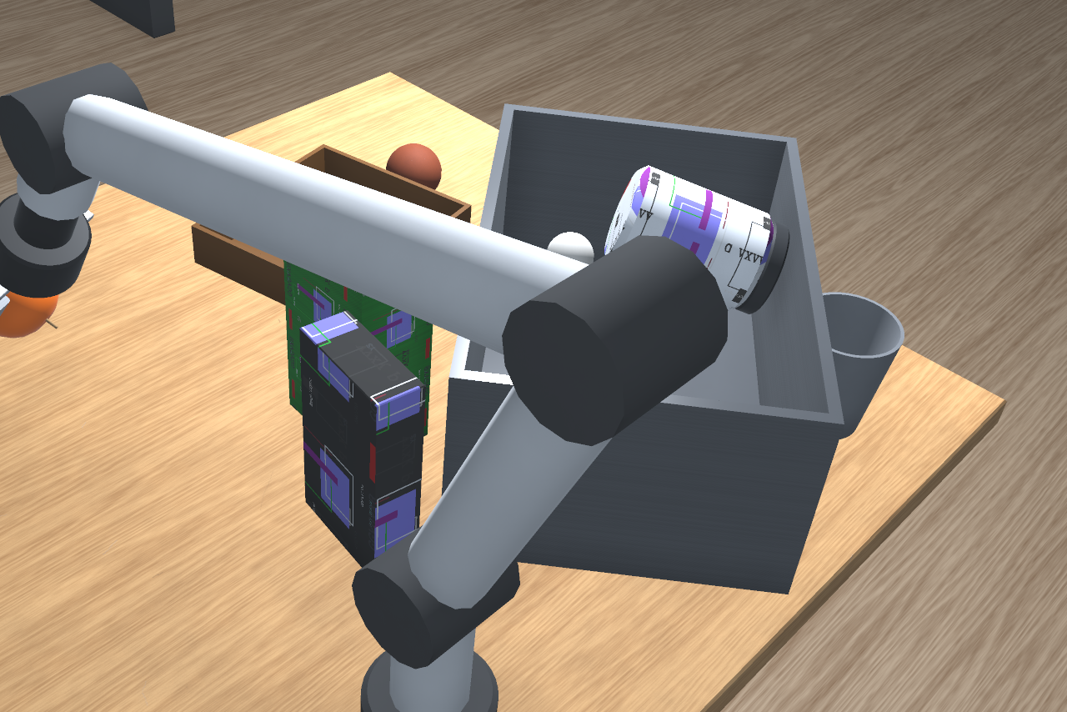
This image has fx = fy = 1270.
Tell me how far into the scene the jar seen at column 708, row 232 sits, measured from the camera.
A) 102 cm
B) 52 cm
A)
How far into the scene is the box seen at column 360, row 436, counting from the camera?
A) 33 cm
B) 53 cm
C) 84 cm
C)
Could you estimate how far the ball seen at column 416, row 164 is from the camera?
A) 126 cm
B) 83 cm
A)
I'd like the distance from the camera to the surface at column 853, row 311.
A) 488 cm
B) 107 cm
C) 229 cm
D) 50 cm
B)
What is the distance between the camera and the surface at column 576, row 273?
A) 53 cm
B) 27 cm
A)
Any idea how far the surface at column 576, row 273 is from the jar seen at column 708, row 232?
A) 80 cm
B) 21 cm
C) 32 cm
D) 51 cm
D)
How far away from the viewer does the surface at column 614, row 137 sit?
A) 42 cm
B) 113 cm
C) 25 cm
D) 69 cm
B)
